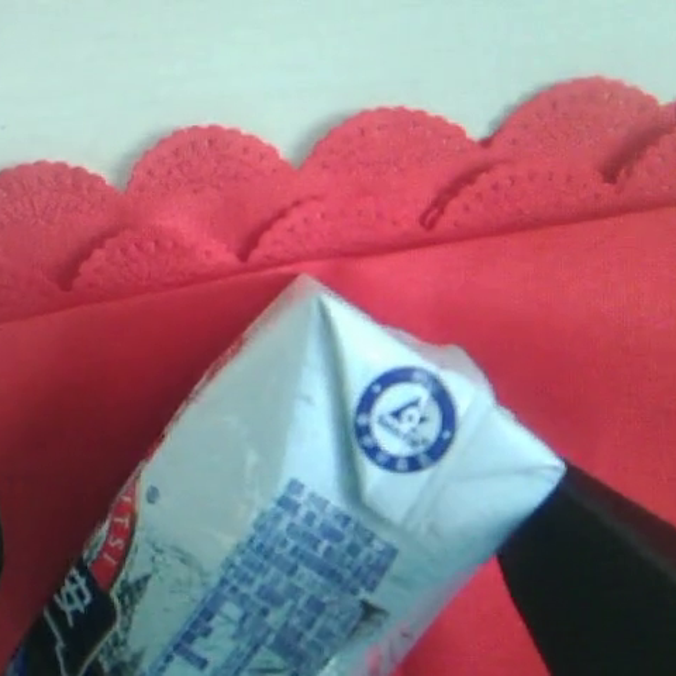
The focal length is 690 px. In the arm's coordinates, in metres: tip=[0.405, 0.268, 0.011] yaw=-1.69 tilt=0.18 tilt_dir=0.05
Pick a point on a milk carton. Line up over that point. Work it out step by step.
Milk carton: pixel (313, 521)
Where the gripper would land: (246, 505)
Gap right in the picture ≈ 0.009 m
Gap up in the picture ≈ 0.009 m (as if seen from straight overhead; perspective puts the point's pixel below the landing spot)
Picture right, in the arm's axes = (cos(yaw), sin(yaw)) = (cos(-1.69), sin(-1.69)) = (-0.119, -0.993)
Picture up, in the arm's axes = (-sin(yaw), cos(yaw)) = (0.993, -0.119)
Move = gap right · picture right + gap up · picture up = 0.009 · (-0.119, -0.993) + 0.009 · (0.993, -0.119) = (0.008, -0.010) m
New position = tip + move = (0.405, 0.268) + (0.008, -0.010) = (0.413, 0.258) m
Length of the move = √(0.008² + (-0.010)²) = 0.013 m
Lined up to begin with (within 0.02 m)? 0.013 < 0.02, so yes
